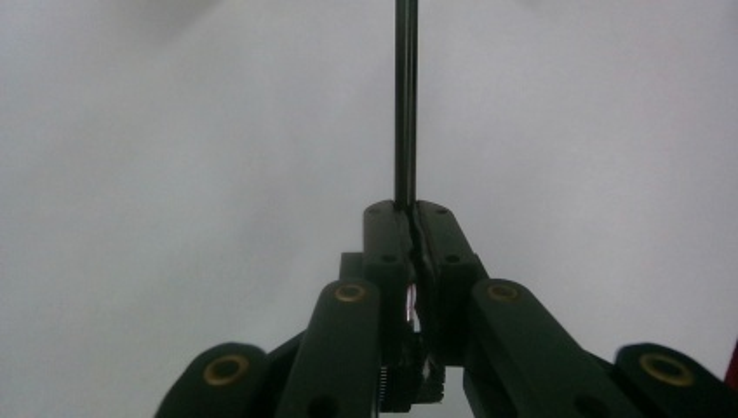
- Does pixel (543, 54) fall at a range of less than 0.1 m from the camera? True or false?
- false
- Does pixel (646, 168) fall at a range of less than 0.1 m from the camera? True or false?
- false
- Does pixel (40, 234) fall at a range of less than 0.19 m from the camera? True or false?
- true
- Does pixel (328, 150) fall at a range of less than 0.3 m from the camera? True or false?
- true
